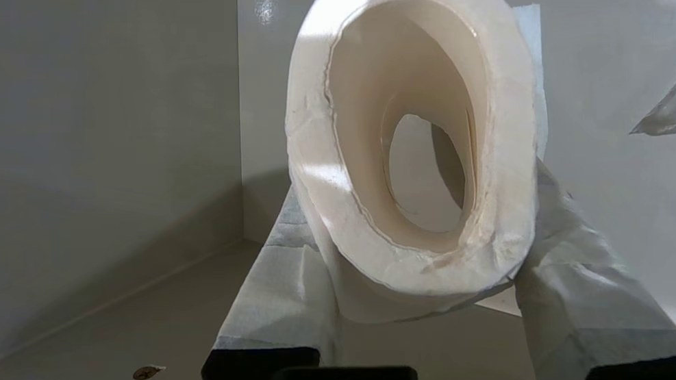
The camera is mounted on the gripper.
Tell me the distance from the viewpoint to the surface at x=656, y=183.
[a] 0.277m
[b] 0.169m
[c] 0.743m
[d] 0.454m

b

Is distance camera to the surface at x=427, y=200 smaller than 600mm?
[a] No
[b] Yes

b

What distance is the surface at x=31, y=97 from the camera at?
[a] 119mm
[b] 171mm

b

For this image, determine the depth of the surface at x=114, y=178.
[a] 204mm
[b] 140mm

a

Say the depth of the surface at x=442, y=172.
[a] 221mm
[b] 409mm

a

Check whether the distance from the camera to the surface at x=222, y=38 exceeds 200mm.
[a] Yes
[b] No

a

